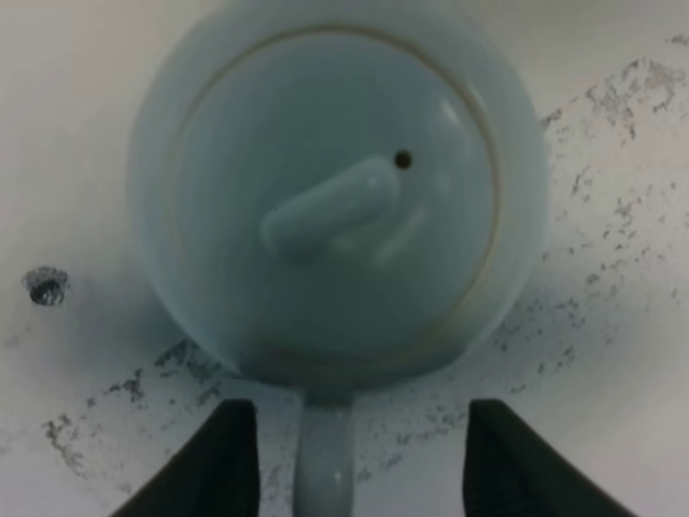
the camera and the surface at [112, 340] less than 20in apart?
(A) Yes
(B) No
A
If I drew a straight line from the loop handle located at [324, 464] to the surface at [112, 340], how long would it be?
(A) 1.8in
(B) 2.6in
(C) 1.3in
(D) 3.6in
B
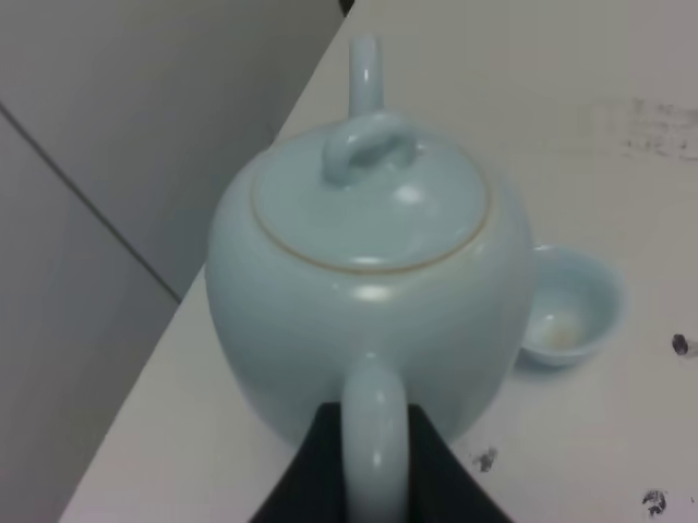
the camera and the surface at [188, 242] less than 30in apart?
(A) Yes
(B) No
A
If I drew a straight line from the surface at [23, 113] to the surface at [560, 450], how long would it be?
(A) 161.3in
(B) 15.6in
(C) 74.0in
(D) 33.9in
B
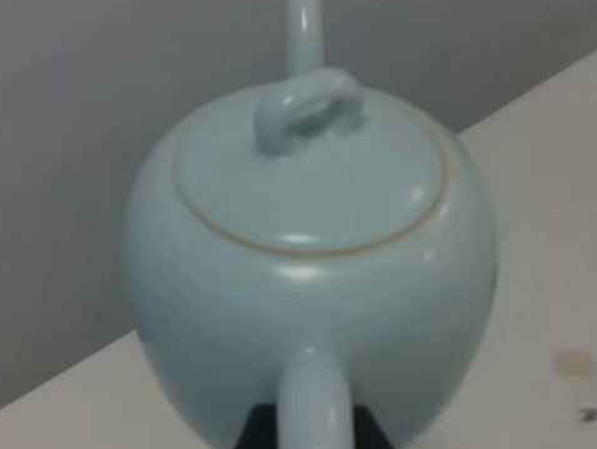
the camera and the teapot located at [309, 256] less than 3.2in apart?
(A) Yes
(B) No
B
If I drew a straight line from the surface at [181, 0] to the handle located at [315, 448], how long would it be?
(A) 18.5in
(B) 28.3in
A
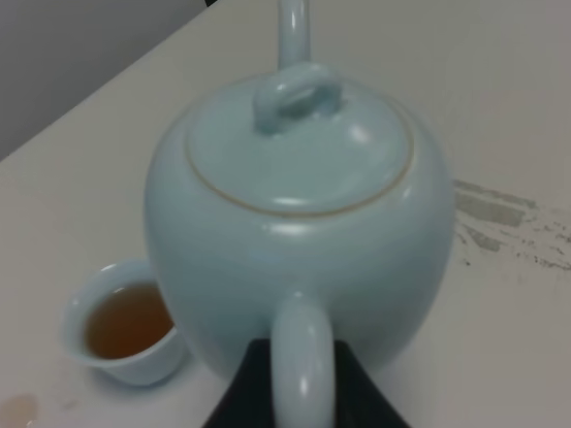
the camera and the surface at [460, 333] less than 20in apart?
(A) Yes
(B) No
A
If I drew a straight line from the small tea stain located at [19, 410] to the handle located at [303, 387], how long would it be?
(A) 9.5in
(B) 6.2in
(C) 2.6in
(D) 4.0in
A
